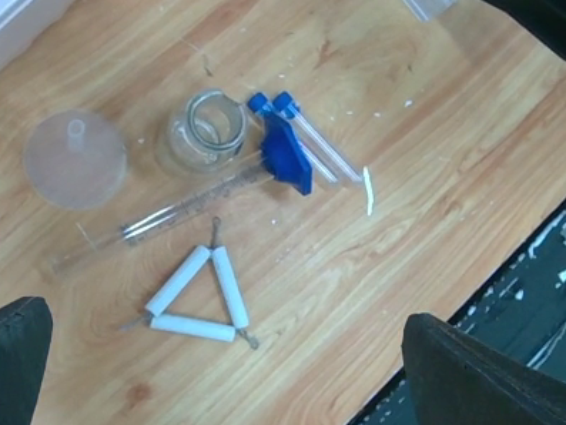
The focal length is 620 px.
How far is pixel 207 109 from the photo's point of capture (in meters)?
0.332

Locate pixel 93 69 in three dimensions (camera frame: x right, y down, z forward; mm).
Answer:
(-122, -91, 388)

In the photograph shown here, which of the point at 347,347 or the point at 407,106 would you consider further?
the point at 407,106

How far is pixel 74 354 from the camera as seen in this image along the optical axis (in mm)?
370

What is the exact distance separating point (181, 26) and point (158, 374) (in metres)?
0.228

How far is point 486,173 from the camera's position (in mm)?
475

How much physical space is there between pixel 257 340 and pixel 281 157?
0.123 meters

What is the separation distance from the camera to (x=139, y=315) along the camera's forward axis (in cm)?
38.5

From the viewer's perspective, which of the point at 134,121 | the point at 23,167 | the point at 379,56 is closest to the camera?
the point at 23,167

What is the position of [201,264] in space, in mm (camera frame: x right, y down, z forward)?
(-53, 34, 393)

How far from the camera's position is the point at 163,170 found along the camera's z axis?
0.397 metres

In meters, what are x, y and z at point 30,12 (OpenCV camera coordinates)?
(-0.128, -0.101, 0.304)

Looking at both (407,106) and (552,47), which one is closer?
(552,47)

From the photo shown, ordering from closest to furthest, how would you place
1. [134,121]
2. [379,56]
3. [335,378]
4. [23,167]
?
1. [23,167]
2. [134,121]
3. [335,378]
4. [379,56]

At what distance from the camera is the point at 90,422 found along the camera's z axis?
37.0 centimetres

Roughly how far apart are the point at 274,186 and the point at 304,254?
0.051 m

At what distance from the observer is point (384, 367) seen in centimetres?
43.7

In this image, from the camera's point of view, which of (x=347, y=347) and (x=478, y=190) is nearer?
(x=347, y=347)

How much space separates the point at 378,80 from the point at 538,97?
5.29 inches

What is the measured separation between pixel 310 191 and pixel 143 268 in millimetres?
118

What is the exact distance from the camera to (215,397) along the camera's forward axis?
0.397m

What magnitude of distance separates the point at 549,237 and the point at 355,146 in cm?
17.3

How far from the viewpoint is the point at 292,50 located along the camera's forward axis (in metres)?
0.433
